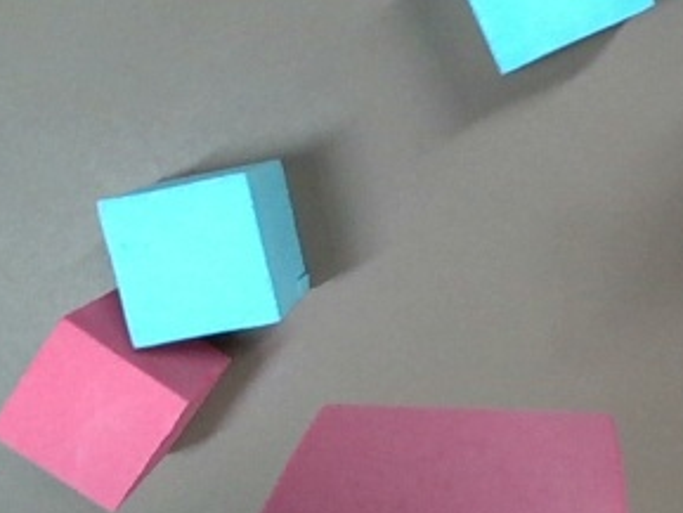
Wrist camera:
* **depth reading for the spot at pixel 178,79:** 41 cm
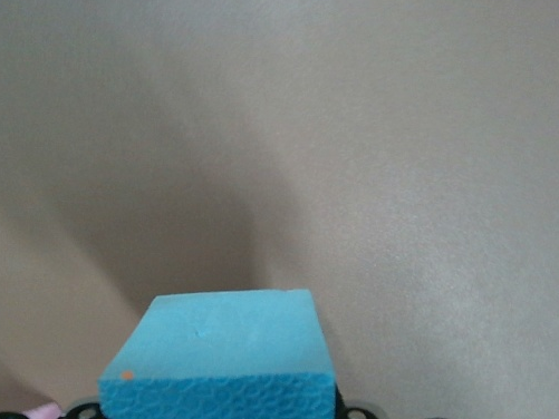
* **depth reading for the spot at pixel 88,70:** 19 cm
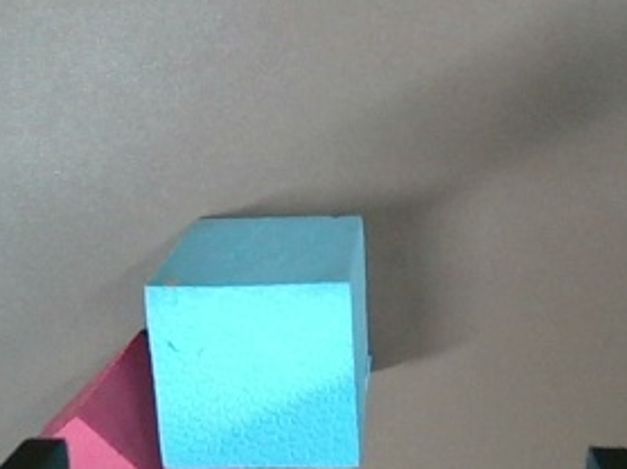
* **depth reading for the spot at pixel 127,125:** 30 cm
